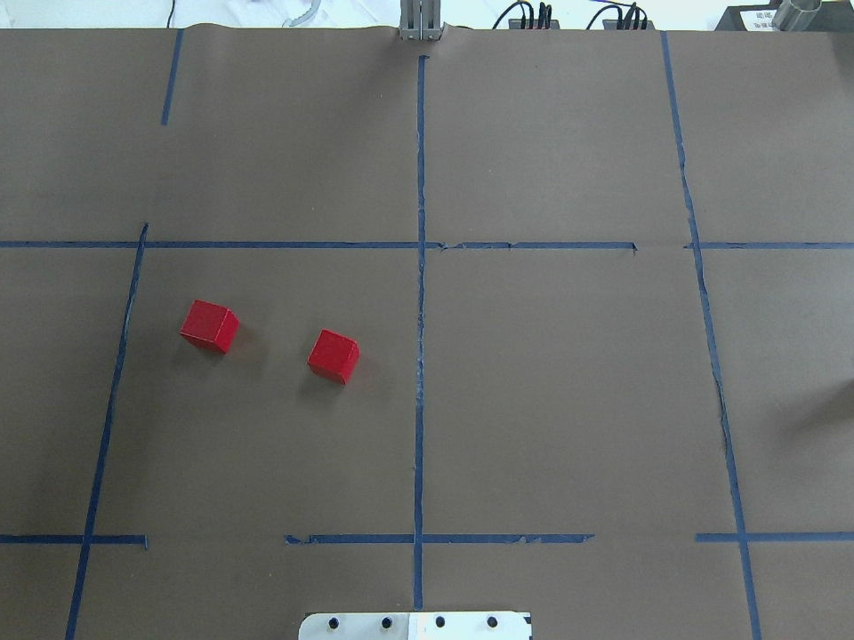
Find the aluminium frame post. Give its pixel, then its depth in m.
(420, 20), 0.989 m
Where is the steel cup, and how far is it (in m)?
(791, 15), 1.074 m
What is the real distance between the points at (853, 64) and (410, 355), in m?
0.881
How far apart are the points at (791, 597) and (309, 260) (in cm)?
74.9
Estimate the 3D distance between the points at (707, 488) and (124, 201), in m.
0.907
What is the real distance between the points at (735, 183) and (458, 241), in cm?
43.0
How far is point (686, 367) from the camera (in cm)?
83.8
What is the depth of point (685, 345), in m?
0.853
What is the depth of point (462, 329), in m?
0.856
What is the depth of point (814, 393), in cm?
82.5
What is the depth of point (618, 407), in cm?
81.8
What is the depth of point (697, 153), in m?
0.960
